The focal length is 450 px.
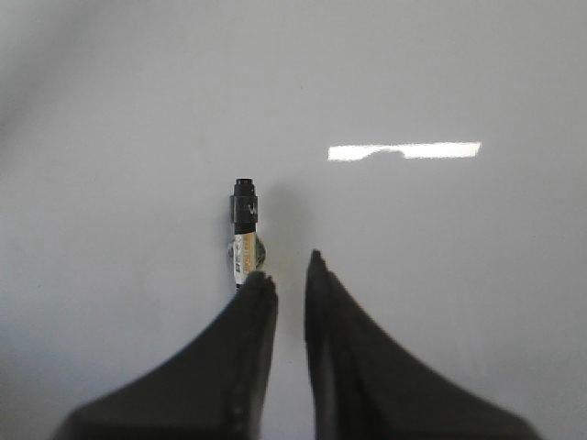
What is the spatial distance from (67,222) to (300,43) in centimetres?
23.8

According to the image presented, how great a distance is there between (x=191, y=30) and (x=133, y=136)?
0.320 feet

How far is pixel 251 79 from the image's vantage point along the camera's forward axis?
14.43 inches

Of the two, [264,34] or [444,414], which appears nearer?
[444,414]

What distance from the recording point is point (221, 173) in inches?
14.45

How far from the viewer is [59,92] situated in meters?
0.37

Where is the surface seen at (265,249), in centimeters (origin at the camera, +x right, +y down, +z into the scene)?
(-2.3, 4.1, 36.5)

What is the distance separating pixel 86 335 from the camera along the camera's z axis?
0.37m

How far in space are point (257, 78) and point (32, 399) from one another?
32.4 cm

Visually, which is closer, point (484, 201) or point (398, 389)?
point (398, 389)

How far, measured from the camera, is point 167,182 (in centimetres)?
36.7

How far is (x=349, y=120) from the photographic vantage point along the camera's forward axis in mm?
366

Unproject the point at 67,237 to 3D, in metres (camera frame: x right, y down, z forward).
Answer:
(-0.184, 0.031, 0.367)

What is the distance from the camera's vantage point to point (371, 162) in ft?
1.20

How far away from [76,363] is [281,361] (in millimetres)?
167

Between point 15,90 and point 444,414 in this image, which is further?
point 15,90

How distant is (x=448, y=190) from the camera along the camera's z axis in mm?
365

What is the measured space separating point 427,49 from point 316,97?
0.10m

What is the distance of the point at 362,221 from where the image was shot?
36.6 centimetres

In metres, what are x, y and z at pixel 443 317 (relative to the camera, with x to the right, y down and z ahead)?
(0.121, 0.096, 0.368)

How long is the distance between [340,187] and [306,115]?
65 mm
